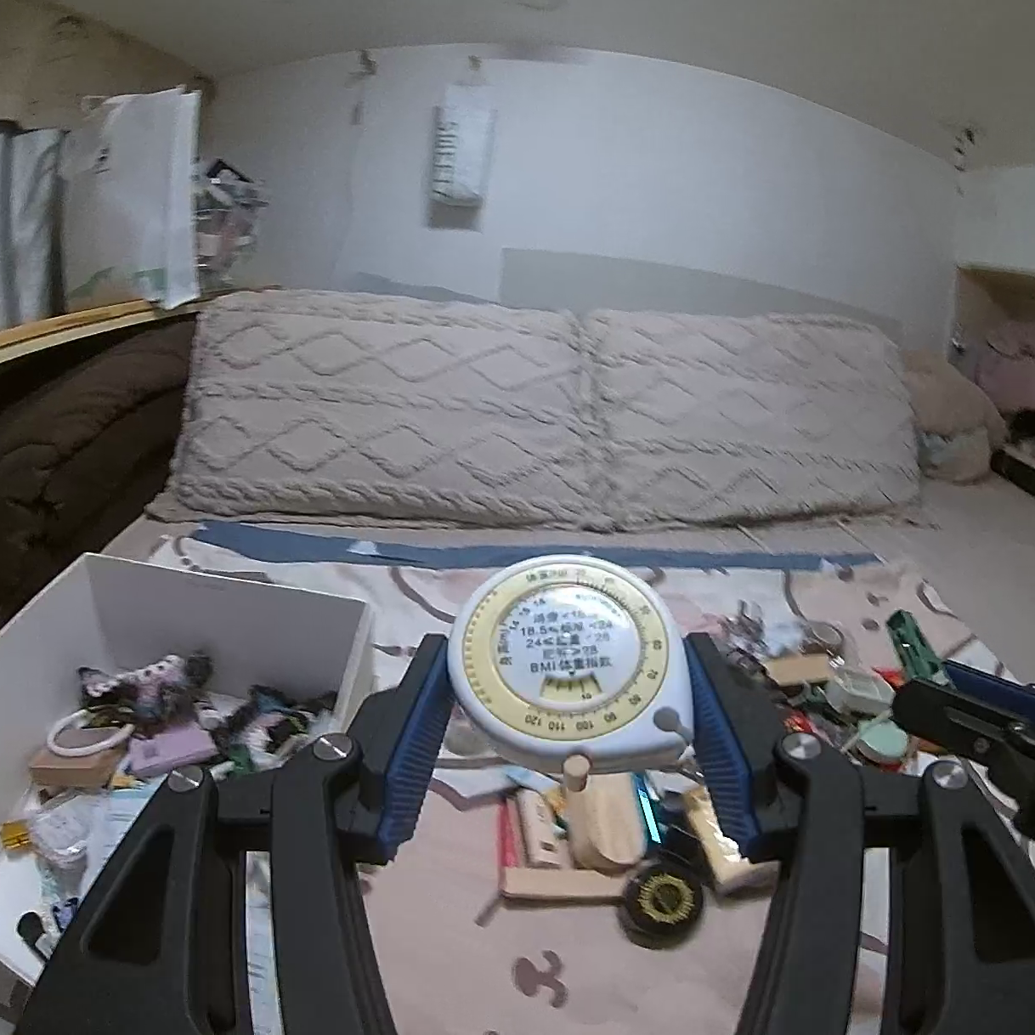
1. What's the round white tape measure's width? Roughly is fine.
51 millimeters
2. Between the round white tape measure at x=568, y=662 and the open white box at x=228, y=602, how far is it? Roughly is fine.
328 millimeters
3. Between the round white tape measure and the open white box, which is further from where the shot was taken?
The open white box
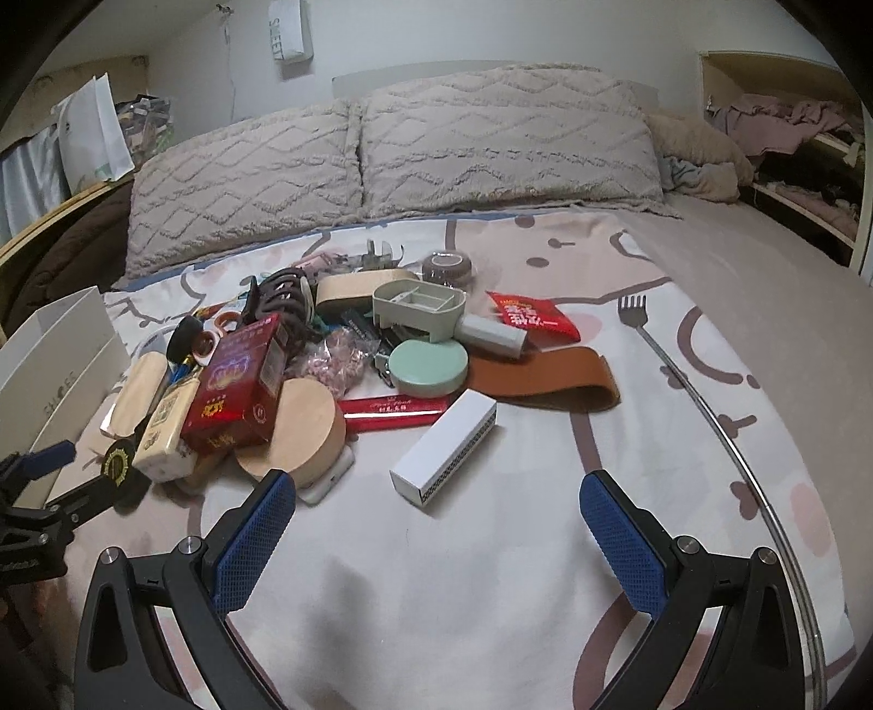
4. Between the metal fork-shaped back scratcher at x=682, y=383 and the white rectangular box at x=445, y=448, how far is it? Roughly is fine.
163 millimeters
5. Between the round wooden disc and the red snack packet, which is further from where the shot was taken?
The red snack packet
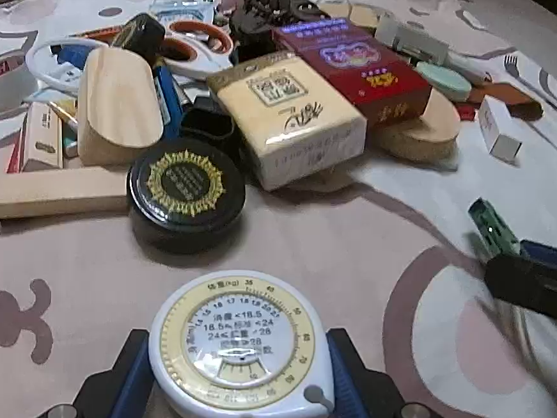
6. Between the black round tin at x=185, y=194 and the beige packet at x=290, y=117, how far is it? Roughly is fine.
58 millimeters
